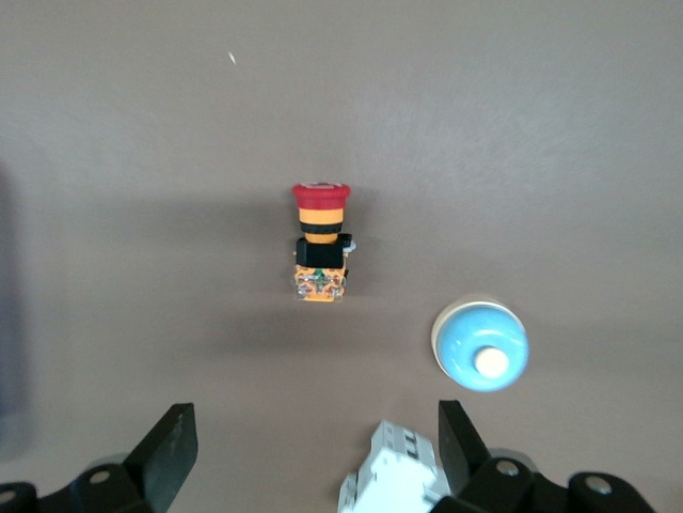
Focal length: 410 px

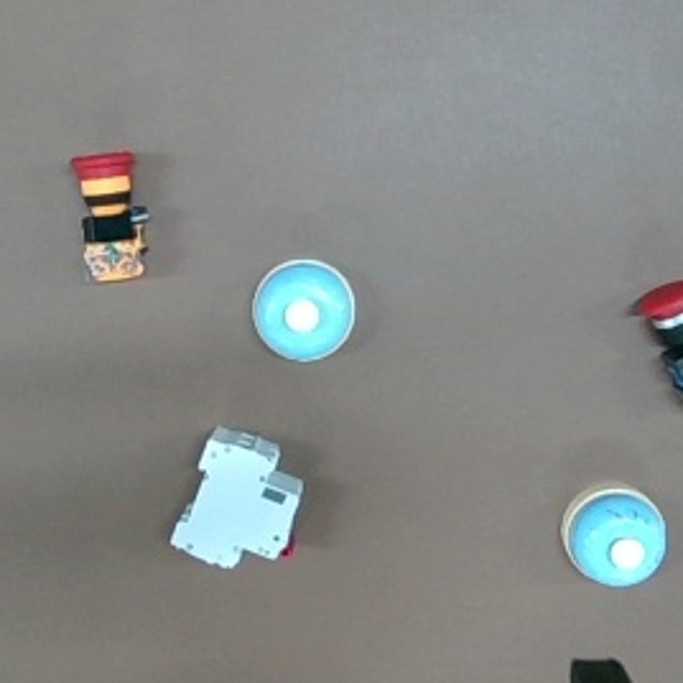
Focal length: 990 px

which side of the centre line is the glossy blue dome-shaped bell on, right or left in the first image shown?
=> right
